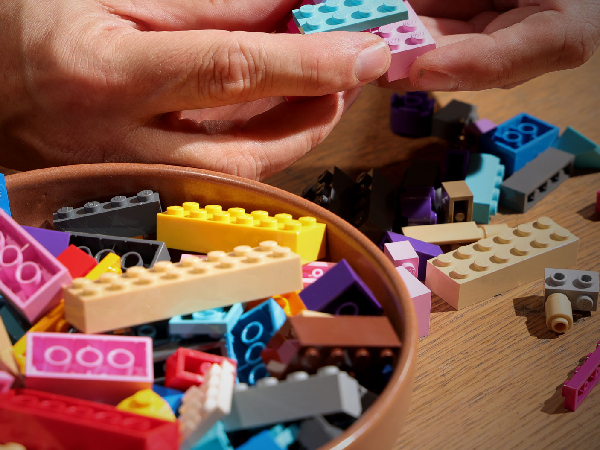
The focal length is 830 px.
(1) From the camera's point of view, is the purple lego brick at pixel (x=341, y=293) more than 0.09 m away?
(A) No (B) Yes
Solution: (B)
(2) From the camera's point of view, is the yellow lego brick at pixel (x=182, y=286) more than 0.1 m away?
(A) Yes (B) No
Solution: (A)
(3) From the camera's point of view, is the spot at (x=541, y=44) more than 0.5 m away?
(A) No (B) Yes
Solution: (A)
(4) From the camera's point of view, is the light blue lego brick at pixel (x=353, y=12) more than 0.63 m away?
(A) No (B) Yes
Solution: (A)
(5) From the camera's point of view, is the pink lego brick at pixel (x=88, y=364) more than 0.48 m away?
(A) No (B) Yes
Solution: (A)
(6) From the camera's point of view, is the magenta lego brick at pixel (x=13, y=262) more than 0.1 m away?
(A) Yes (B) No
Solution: (A)
